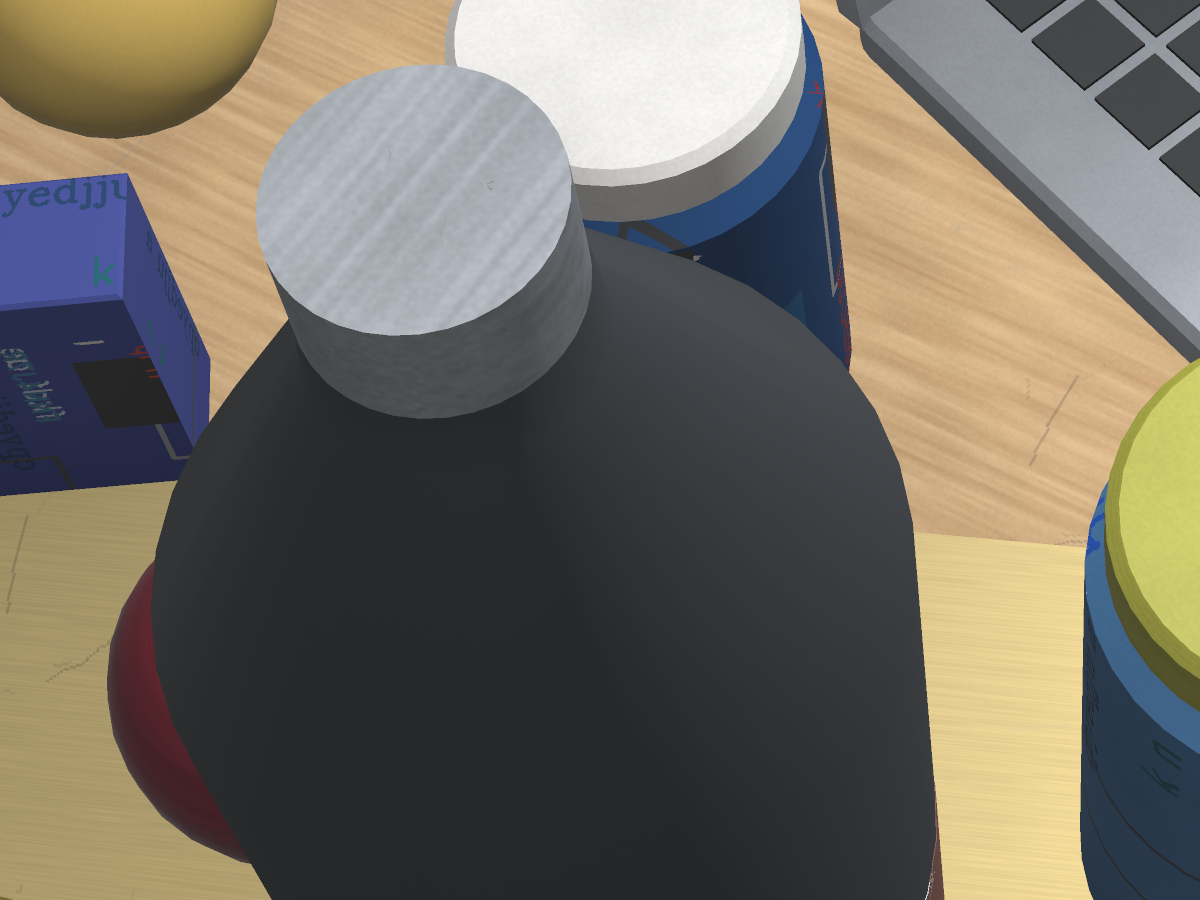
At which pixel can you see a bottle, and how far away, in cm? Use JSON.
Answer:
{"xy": [536, 550], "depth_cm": 33.4}

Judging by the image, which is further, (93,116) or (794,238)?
(93,116)

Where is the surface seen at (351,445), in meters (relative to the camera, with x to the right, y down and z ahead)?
(-0.025, 0.000, 0.330)

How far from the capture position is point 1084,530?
63.5cm

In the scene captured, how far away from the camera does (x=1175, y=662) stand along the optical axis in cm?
47.6

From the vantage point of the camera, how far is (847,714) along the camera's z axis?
1.195 ft

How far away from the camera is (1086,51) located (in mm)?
670

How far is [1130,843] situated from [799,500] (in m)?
0.204

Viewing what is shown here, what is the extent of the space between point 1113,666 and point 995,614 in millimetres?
131

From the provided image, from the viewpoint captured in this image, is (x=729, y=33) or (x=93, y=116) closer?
(x=729, y=33)

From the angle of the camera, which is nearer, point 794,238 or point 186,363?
point 794,238

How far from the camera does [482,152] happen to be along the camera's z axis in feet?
1.031

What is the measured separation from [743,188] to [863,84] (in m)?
0.135

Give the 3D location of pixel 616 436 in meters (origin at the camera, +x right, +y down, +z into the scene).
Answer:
(0.002, -0.001, 0.333)

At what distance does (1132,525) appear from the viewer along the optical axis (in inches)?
19.07

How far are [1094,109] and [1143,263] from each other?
1.46 inches

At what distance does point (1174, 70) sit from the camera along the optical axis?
66.6 centimetres

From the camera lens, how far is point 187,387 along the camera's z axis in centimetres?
64.9
